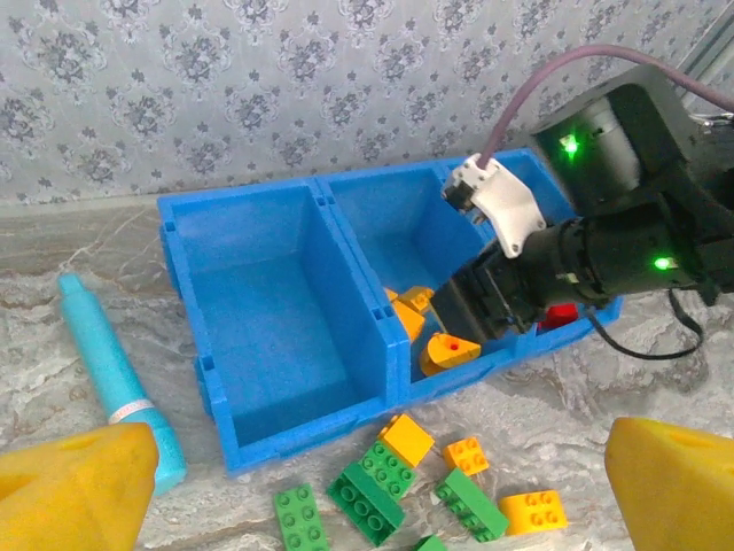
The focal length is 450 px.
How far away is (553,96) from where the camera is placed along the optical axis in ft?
2.284

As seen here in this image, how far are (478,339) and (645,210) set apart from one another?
0.148m

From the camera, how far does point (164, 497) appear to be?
0.368 meters

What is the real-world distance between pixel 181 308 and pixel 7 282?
0.547 feet

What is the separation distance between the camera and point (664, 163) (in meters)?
0.229

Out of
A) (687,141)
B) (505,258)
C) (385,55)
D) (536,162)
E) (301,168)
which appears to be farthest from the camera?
(301,168)

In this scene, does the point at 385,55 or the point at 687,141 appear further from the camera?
the point at 385,55

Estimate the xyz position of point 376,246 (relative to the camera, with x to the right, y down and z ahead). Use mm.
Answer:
(5, -38, 578)

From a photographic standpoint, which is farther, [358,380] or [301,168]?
[301,168]

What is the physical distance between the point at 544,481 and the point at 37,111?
24.65 inches

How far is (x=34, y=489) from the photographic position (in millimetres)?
65

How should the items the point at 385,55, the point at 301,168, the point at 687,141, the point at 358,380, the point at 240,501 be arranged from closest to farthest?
the point at 687,141, the point at 240,501, the point at 358,380, the point at 385,55, the point at 301,168

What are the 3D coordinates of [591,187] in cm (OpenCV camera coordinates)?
(12.1, -4.9, 24.9)

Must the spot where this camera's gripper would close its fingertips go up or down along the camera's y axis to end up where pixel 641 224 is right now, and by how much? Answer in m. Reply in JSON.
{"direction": "up", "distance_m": 0.064}

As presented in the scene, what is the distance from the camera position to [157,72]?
452 millimetres

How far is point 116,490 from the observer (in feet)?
0.266

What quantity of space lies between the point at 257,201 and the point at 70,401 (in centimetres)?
24.6

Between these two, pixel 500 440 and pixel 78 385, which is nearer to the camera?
pixel 78 385

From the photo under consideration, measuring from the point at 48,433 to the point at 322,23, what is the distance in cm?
46.9

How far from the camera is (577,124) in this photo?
23.6 centimetres

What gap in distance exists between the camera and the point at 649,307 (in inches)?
25.24

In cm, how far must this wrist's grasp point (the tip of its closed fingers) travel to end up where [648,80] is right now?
23.1

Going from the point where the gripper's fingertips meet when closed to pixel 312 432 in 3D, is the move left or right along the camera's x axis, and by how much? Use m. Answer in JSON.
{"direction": "left", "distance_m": 0.051}

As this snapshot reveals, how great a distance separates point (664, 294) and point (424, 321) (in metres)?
0.413

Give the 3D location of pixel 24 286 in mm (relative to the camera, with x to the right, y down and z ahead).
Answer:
(-347, 10, 443)

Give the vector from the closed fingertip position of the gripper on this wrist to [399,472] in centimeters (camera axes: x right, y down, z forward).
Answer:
(2.3, 14.2, 31.2)

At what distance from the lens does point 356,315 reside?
0.415m
